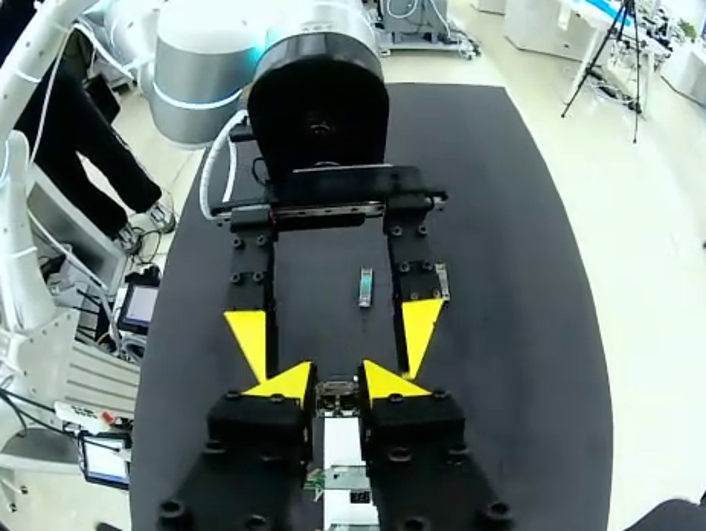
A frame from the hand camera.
Need depth of the spot at (x=319, y=325) from the camera. -> Around 41.5 cm.
Guess how far the spot at (x=401, y=270) is from the lens. -> Looks like 15.0 cm.
Which has the larger distance to the camera, the spot at (x=240, y=238) or the spot at (x=360, y=247)? -> the spot at (x=360, y=247)
Is the camera more than 10 cm away from the spot at (x=234, y=130)? -> Yes
How far from the camera would you say the spot at (x=400, y=312) is? -> The camera is 14.7 cm from the spot at (x=400, y=312).
200 cm — is the spot at (x=95, y=336) closer than that to the camera? -> Yes
